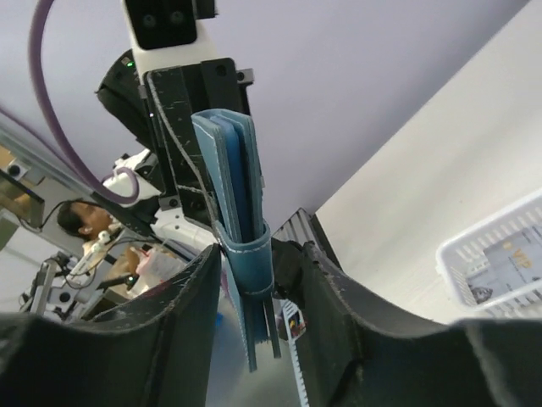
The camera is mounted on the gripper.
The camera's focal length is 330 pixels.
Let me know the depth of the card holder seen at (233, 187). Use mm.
Roughly 112 mm.
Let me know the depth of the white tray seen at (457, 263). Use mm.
Roughly 431 mm.
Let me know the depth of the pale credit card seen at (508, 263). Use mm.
Roughly 386 mm.
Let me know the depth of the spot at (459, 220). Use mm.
Roughly 476 mm.
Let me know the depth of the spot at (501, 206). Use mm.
Roughly 438 mm.
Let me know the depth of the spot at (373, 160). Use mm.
Roughly 751 mm.
